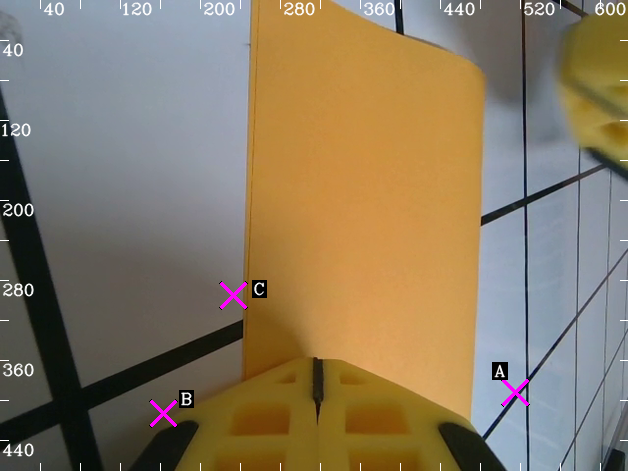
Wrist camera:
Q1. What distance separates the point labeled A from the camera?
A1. around 20.0 cm

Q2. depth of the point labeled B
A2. around 7.2 cm

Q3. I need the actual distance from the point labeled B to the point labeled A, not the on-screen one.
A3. around 19.2 cm

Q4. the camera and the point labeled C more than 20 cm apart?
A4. no

